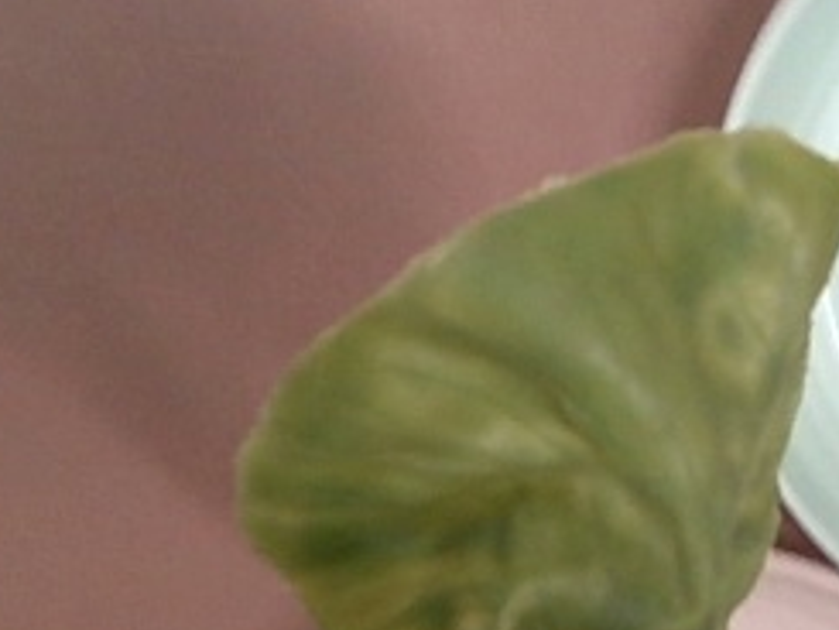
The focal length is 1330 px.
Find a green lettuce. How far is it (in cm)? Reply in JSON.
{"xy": [511, 474], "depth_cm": 13.6}
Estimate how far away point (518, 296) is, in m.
0.134
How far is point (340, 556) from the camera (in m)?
0.140
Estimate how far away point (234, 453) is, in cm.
32.8
